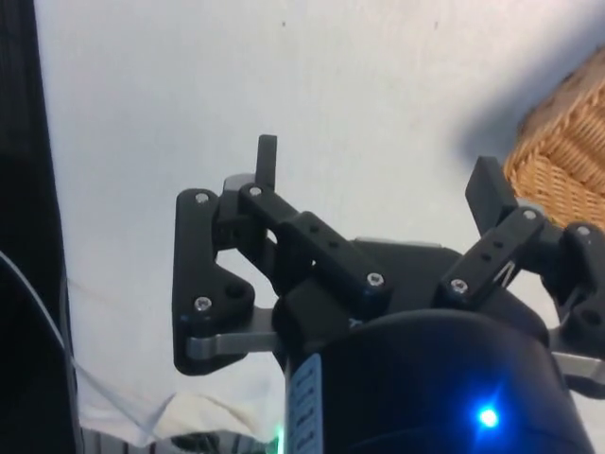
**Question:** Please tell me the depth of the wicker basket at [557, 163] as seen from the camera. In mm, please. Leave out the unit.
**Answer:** 497

